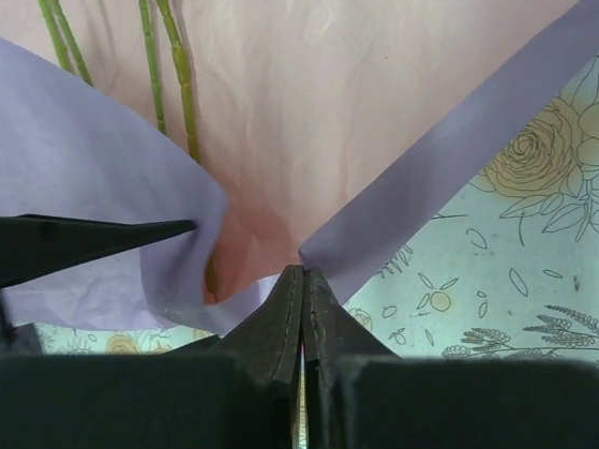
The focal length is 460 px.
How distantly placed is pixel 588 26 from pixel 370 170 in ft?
0.34

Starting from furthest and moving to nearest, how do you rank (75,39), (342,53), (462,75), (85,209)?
1. (75,39)
2. (85,209)
3. (342,53)
4. (462,75)

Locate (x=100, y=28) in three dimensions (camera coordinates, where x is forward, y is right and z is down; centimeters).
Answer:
(30.2, -13.0, -12.8)

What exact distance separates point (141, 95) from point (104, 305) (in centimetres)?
14.3

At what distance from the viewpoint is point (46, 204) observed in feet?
0.96

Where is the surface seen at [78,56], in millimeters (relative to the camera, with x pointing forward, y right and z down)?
(315, -150, -114)

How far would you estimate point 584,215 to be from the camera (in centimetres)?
18.0

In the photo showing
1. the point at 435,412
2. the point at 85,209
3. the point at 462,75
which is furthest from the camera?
the point at 85,209

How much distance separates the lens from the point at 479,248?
201 millimetres

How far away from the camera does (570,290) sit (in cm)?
18.5

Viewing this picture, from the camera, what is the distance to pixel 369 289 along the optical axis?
0.23m

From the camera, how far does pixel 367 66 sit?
217mm

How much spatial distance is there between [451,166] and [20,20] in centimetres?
33.7

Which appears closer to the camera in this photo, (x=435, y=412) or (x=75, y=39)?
(x=435, y=412)

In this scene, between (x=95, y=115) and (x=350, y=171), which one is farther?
(x=95, y=115)

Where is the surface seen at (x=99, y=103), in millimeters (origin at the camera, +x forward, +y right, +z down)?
(255, -110, -67)

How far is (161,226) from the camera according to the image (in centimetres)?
21.1

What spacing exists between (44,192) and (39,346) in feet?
0.39

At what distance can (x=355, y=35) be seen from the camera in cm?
21.8

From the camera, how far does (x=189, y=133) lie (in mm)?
273

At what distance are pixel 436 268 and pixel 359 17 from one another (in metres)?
0.12

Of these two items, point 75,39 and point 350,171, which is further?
point 75,39

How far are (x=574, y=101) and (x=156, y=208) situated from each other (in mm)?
207
